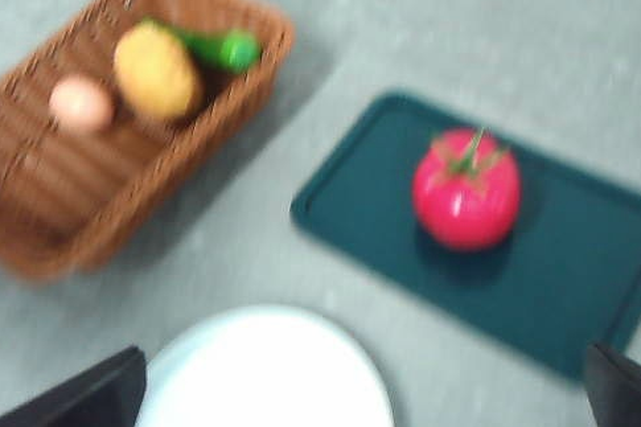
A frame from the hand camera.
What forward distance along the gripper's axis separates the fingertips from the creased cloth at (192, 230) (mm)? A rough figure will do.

No creased cloth in this image.

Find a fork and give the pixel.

Not visible.

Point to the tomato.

(465, 189)

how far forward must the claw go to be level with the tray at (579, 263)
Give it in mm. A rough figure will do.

Around 289 mm.

